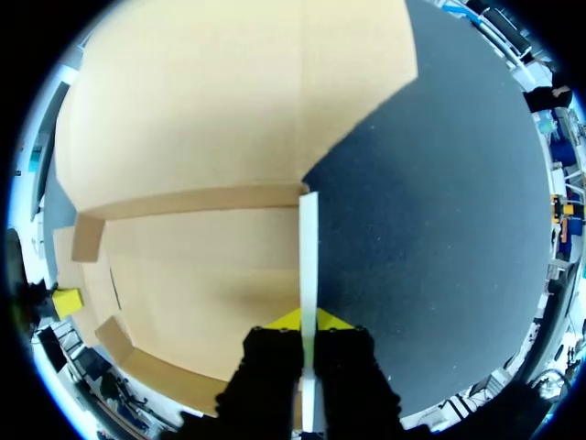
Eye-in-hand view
the spot at pixel (436, 95) camera range	0.10 m
the spot at pixel (337, 90) camera distance	0.10 m
Euclidean the spot at pixel (440, 230)–the spot at pixel (187, 125)	0.19 m
the spot at pixel (337, 90) to the spot at pixel (439, 188) dist	0.09 m
estimated 3D distance, the spot at pixel (436, 95) to the spot at pixel (355, 232)	0.14 m
